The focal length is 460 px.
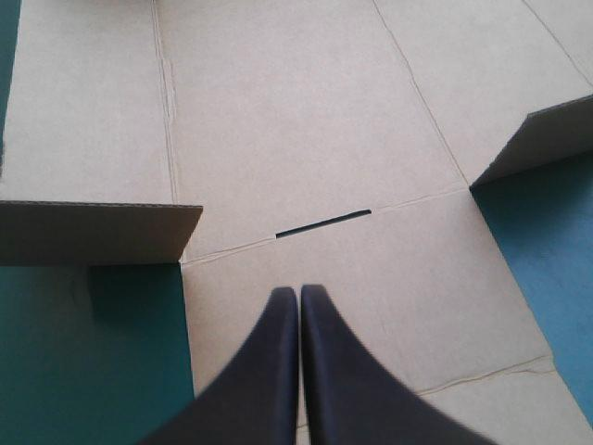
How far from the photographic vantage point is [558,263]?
25.3 centimetres

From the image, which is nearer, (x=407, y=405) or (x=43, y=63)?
(x=407, y=405)

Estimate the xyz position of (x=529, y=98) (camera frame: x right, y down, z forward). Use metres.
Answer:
(0.157, -0.067, 0.307)

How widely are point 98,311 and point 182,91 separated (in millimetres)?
161

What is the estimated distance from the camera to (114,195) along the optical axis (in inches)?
11.44

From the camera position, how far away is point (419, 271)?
0.254m

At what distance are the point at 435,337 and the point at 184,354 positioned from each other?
0.426 ft

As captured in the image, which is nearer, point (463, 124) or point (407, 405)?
point (407, 405)

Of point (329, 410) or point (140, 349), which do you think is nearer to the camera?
point (329, 410)

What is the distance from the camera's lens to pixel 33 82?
342 mm

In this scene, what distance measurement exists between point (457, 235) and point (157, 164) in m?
0.191

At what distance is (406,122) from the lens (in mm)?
304

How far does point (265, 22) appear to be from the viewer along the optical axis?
0.359 meters

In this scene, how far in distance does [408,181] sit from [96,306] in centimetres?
19.4

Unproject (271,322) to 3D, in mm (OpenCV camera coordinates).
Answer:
(-5, 26, 96)

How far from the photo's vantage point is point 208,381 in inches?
9.17

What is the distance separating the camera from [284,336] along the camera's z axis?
90 mm

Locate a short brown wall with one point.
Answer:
(92,232)
